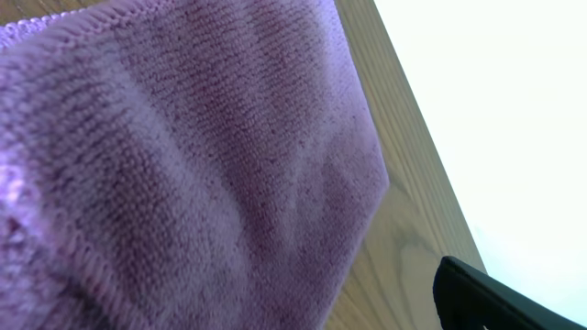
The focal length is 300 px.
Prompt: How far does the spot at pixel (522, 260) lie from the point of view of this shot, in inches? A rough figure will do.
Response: 13 inches

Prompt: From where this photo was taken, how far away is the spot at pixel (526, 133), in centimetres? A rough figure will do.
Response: 24 centimetres

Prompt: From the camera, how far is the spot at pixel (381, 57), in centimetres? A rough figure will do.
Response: 21 centimetres

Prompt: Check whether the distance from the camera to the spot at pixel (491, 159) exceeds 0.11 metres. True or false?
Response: true

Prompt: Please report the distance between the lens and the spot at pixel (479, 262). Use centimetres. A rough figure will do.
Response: 35 centimetres

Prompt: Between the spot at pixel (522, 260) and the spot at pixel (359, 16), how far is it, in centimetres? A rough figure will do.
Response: 33 centimetres

